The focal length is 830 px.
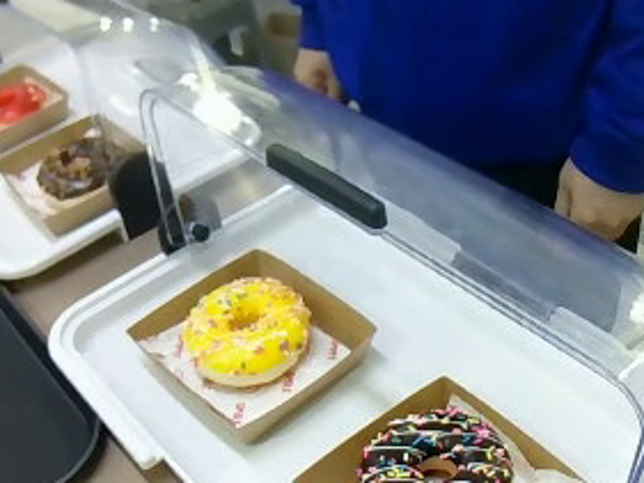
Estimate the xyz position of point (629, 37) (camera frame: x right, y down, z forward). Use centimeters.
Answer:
(23.5, -16.1, 59.9)

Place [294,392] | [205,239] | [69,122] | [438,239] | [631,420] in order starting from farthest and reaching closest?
[69,122], [205,239], [294,392], [631,420], [438,239]

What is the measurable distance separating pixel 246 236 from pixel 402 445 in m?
0.286

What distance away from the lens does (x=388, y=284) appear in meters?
0.657

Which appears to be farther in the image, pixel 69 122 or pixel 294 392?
pixel 69 122

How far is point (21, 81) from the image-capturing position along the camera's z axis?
1.013 metres

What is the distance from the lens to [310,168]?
1.457 feet

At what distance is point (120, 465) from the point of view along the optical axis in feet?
1.801

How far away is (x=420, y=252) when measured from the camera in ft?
1.335

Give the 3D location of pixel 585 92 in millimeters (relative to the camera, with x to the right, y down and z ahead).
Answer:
(225, -131, 682)

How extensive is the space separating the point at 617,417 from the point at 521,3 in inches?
12.95

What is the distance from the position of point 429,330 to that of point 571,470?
0.174 meters

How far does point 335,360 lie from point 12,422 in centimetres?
25.1

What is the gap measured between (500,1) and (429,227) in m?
0.300

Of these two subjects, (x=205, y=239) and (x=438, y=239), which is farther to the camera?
(x=205, y=239)

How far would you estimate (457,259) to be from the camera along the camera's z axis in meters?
0.399

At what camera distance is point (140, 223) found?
74.5cm

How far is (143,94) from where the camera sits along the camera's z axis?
22.79 inches

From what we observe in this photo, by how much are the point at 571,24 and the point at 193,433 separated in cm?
43.2

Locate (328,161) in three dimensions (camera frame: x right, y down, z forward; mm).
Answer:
(4, -45, 463)

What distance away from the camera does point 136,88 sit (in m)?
0.631

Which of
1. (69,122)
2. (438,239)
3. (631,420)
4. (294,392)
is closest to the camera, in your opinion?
(438,239)
